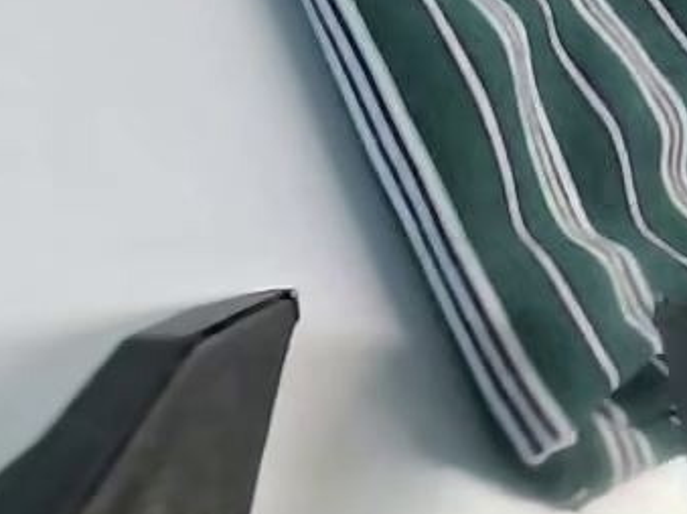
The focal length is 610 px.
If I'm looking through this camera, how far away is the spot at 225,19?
12.5 cm
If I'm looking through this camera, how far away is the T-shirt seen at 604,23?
15.1 cm
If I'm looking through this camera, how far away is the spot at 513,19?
13.8 cm
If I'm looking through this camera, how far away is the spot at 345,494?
10.7 cm
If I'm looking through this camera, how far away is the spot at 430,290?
12.4 cm
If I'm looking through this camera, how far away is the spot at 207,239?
11.3 cm
